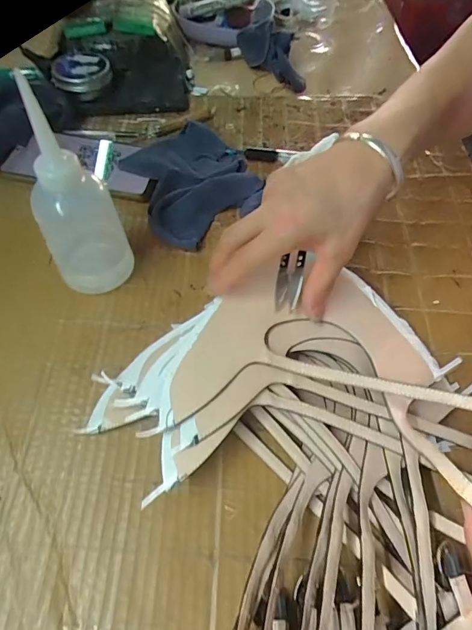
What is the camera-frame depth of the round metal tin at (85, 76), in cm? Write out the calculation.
Edge pixels: (50, 73), (112, 73)
Physical size parallel to the image plane ≈ 7.4 cm
Size in the image = 112 − 50 = 62 px
Focal length ≈ 410 px
Depth = focal length × physical size ÷ size in the image = 410 × 7.4 ÷ 62 = 48.9 cm
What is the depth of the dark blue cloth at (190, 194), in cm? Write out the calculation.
Edge pixels: (148, 220), (242, 152)
Physical size parallel to the image plane ≈ 12.0 cm
Size in the image = √((242 − 148)² + (220 − 152)²) = 116 px
Depth = focal length × physical size ÷ size in the image = 410 × 12.0 ÷ 116 = 42.4 cm
